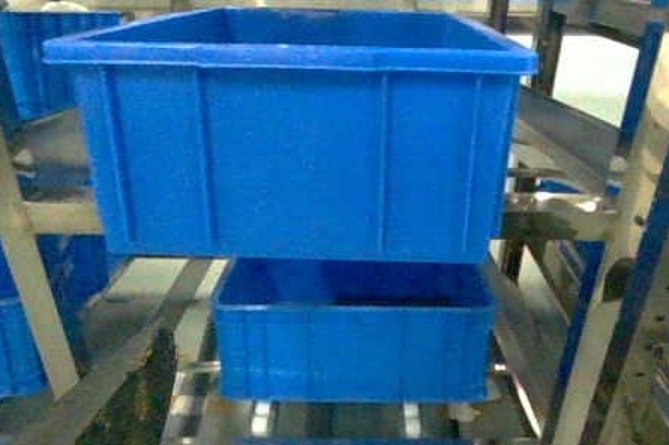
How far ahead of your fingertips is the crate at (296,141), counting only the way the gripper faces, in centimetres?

33.6

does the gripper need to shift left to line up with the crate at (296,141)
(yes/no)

Yes.

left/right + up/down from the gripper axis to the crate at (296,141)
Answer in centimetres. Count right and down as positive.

[-6.7, 11.8]

